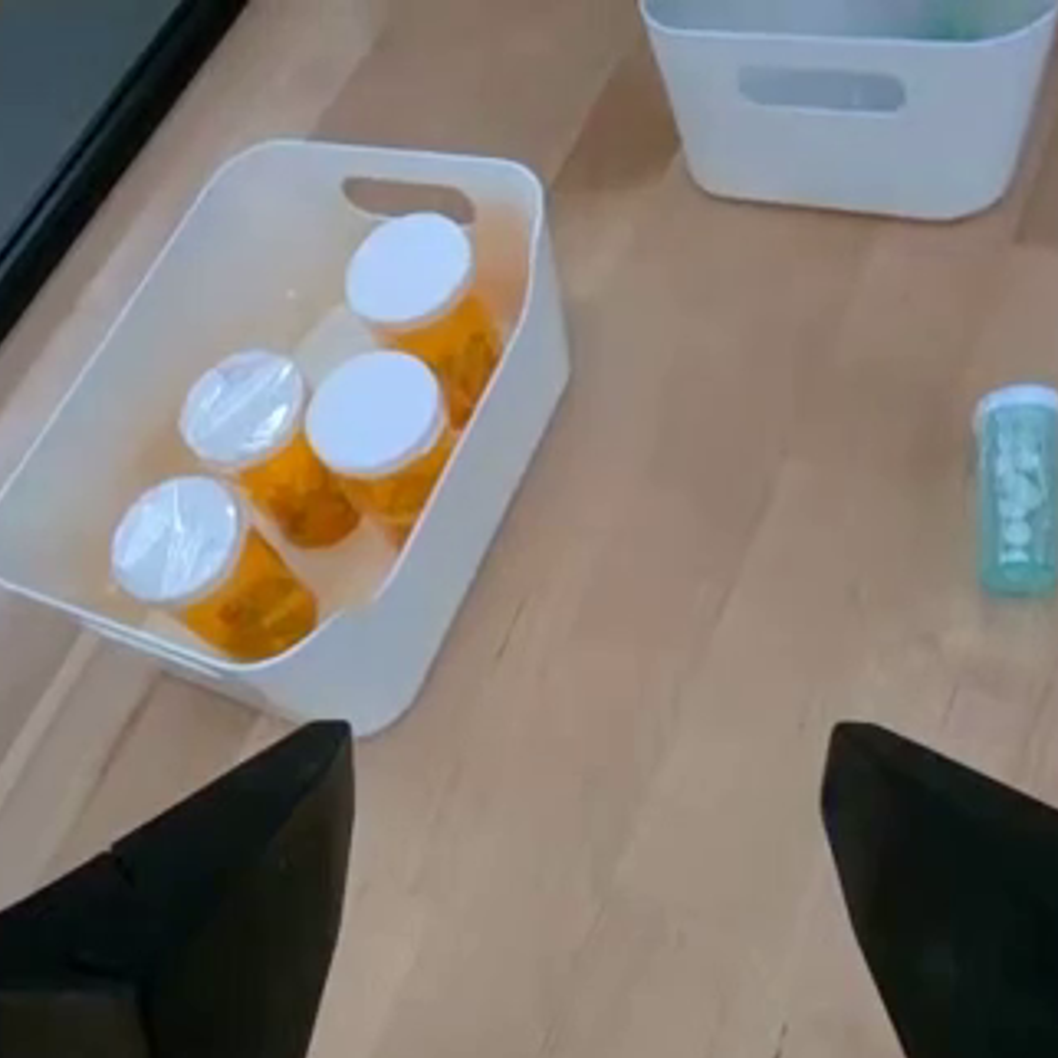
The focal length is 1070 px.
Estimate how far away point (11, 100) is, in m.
2.30
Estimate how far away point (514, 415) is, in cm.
37.6
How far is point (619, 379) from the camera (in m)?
0.41
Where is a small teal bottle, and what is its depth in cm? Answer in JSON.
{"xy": [1020, 415], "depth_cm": 33.3}
